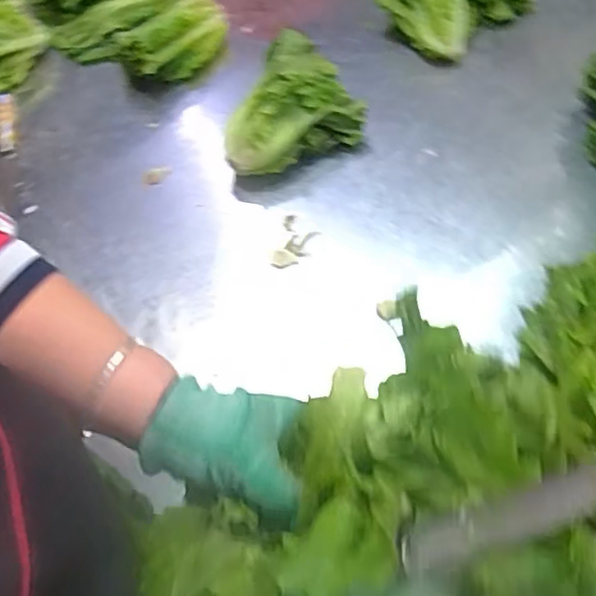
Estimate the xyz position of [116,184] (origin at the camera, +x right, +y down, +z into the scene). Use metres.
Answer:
(-0.200, -0.127, 0.663)

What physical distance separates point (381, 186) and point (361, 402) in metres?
0.332

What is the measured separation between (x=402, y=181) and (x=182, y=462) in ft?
1.280

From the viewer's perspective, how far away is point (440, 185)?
2.095 ft

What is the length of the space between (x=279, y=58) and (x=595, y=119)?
359 millimetres

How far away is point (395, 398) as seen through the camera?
1.228ft

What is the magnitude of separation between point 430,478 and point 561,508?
7.1 cm

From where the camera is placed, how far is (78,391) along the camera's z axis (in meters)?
0.362

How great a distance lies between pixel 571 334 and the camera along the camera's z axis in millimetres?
459

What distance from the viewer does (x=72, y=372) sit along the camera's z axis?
0.363 meters

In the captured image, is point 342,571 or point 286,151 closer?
point 342,571

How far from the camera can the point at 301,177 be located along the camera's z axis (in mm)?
653

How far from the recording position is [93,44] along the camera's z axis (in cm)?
78.0

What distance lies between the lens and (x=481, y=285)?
1.981 ft

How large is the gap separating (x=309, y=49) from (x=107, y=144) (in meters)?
0.261

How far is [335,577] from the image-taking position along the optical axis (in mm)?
297

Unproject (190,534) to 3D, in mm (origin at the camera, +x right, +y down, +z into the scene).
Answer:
(-62, 131, 385)

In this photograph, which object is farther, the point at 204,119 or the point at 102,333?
the point at 204,119

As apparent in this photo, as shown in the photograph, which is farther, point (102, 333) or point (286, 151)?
point (286, 151)

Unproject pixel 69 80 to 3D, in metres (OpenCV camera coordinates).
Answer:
(-0.306, -0.289, 0.774)

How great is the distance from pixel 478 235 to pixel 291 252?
19.2 cm

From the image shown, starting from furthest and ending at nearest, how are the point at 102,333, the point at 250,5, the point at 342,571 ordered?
1. the point at 250,5
2. the point at 102,333
3. the point at 342,571

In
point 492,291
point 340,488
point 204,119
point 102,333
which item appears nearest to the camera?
point 340,488
